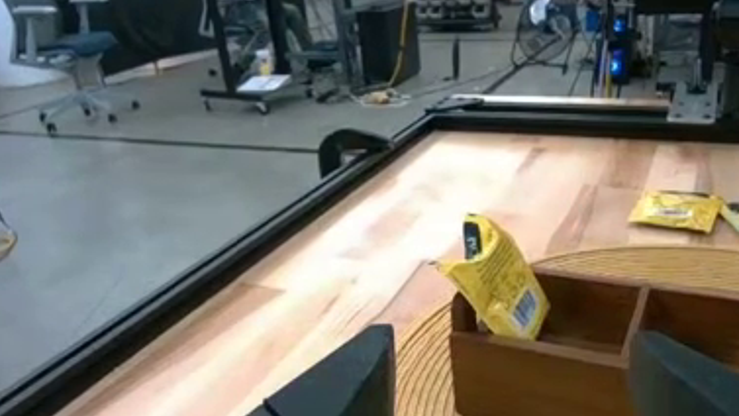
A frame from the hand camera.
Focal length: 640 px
[request] is the surface at (169, 32) further away than 700 cm from cam
A. No B. Yes
[reply] A.
[request] The surface at (236, 175) and the surface at (563, 148): which of them is farther from the lens?
A. the surface at (236, 175) B. the surface at (563, 148)
[reply] A.
[request] The surface at (677, 295) — depth?
A. 7.9 cm B. 30.5 cm C. 15.5 cm D. 60.0 cm
[reply] B.
[request] How much distance separates the camera from the surface at (134, 171)?
A. 2365.6 cm B. 671.2 cm C. 1260.0 cm D. 357.5 cm
[reply] D.
